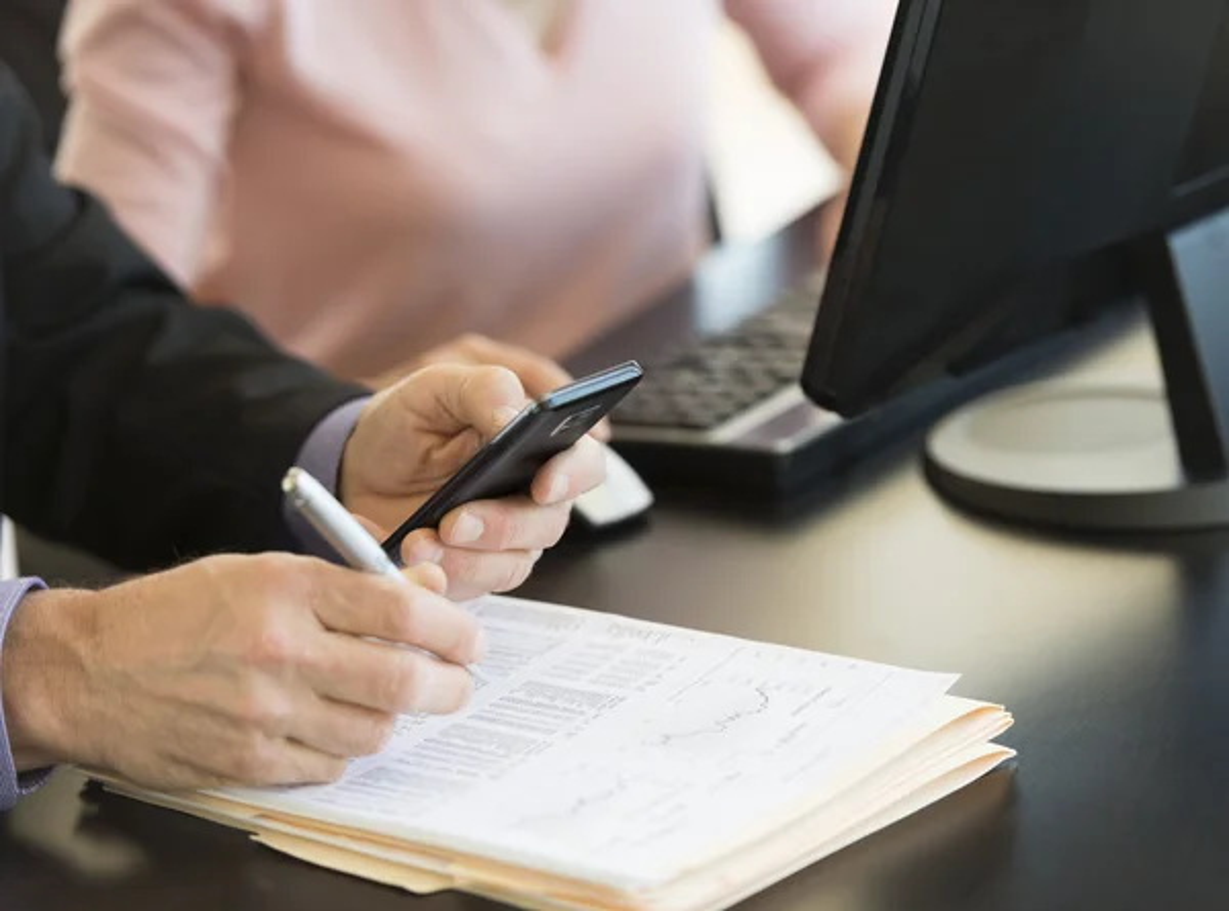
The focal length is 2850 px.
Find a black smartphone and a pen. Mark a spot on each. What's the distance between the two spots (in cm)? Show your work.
Black smartphone: pixel (523, 447), depth ≈ 119.0 cm
Pen: pixel (343, 531), depth ≈ 112.4 cm
Difference across the image ≈ 7.7 cm
Depth difference = 119.0 - 112.4 = 6.6 cm
Distance = √(difference across the image² + depth difference²) = √(7.7² + 6.6²) = 10.1 cm
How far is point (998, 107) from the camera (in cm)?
129.1
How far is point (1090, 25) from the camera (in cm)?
130.9
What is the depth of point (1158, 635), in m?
1.244
